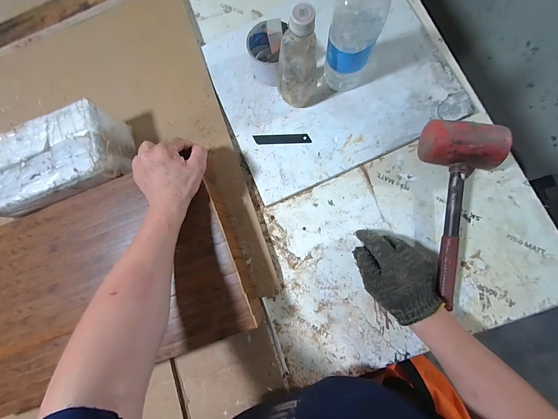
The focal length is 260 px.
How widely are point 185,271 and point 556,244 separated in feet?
1.79

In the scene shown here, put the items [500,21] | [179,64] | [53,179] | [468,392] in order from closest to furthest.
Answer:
[468,392] < [53,179] < [179,64] < [500,21]

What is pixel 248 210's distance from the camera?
0.44 meters

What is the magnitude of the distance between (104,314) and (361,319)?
13.38 inches

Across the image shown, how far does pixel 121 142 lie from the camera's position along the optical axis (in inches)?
16.89

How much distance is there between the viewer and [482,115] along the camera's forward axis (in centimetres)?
42.2

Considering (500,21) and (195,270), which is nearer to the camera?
(195,270)

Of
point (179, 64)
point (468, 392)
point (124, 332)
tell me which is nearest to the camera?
point (124, 332)

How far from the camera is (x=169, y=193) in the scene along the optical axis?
343mm

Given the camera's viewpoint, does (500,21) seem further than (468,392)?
Yes

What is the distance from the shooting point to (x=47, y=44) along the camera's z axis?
530 millimetres

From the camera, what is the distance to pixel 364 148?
1.406 ft

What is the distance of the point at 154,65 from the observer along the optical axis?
495mm

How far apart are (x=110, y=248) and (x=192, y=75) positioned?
13.19 inches

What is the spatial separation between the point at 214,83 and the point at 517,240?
56.2 centimetres

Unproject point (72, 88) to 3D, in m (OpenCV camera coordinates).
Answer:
(-0.409, -0.239, 0.514)

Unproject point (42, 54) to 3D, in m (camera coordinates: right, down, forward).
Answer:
(-0.481, -0.317, 0.528)

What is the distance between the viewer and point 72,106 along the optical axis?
39.2 cm

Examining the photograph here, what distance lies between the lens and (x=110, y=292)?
0.26 meters

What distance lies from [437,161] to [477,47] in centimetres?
86.8

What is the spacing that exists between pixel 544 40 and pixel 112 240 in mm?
1191

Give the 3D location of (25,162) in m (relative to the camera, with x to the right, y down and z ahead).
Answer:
(-0.378, -0.070, 0.387)

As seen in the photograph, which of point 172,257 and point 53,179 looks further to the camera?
point 53,179
